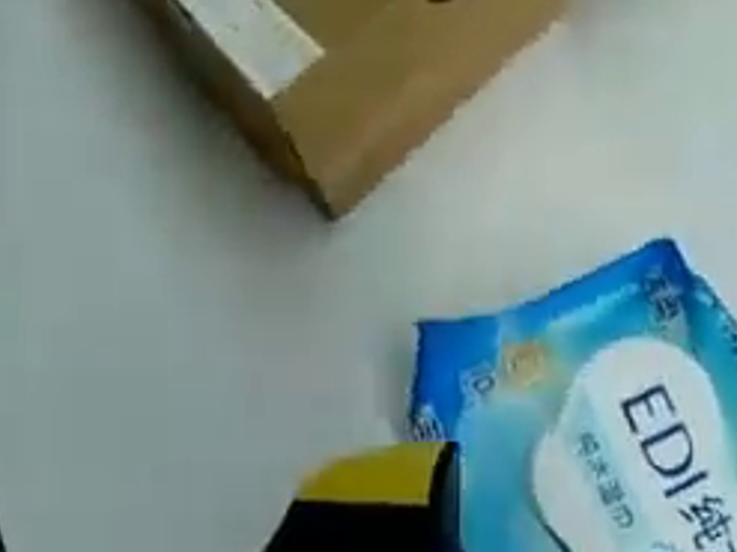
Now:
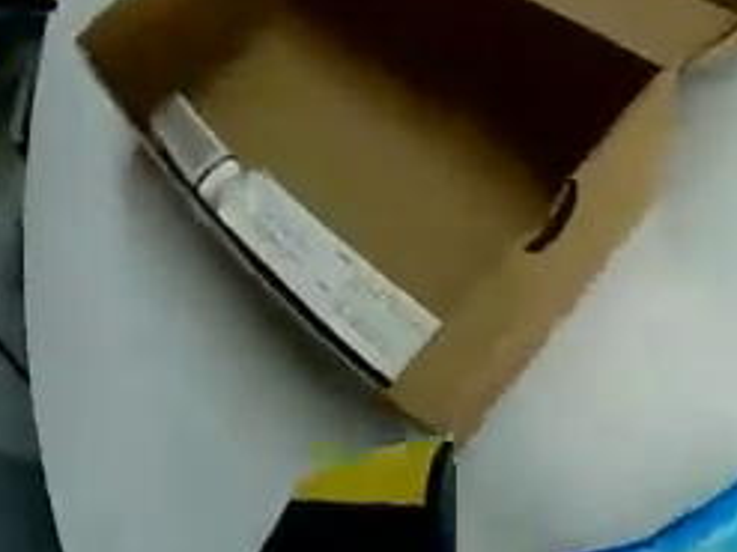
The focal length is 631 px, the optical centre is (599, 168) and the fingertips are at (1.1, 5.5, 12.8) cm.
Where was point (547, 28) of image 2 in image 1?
out of view
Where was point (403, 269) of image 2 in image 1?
[310, 18]
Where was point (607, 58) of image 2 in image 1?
out of view
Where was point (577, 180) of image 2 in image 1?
out of view
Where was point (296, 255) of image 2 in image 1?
[214, 0]
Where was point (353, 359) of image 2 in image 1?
[245, 87]
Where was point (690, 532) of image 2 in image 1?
[548, 310]
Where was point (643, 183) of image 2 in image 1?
out of view
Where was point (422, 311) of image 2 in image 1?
[313, 45]
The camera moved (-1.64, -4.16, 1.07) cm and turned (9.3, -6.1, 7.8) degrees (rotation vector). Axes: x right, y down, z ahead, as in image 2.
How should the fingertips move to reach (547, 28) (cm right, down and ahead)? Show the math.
Same point in image 1: out of view, so can't triangulate
Estimated depth ≈ 25.6 cm
Right of the camera = (x − centre x) × depth ÷ focal length = (547 − 599) × 25.6 ÷ 631 = -2.1 cm
Down from the camera = (y − centre y) × depth ÷ focal length = (28 − 168) × 25.6 ÷ 631 = -5.7 cm
From the fingertips = (right, down, depth) − fingertips = (-2.1, -5.7, 25.6) − (1.1, 5.5, 12.8) = (-3.2, -11.2, 12.8) cm
Would the fingertips close on that exact spot? no
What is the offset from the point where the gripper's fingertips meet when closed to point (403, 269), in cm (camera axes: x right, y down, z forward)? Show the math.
Same point in image 1: (310, 18)
Lens distortion: too large to triangulate
Estimated depth ≈ 27.8 cm
Right of the camera ≈ -9.0 cm
Down from the camera ≈ 4.6 cm
From the fingertips = (right, down, depth) − fingertips = (-9.0, 4.6, 27.8) − (1.1, 5.5, 12.8) = (-10.1, -0.9, 15.0) cm
Would the fingertips close on that exact spot? no
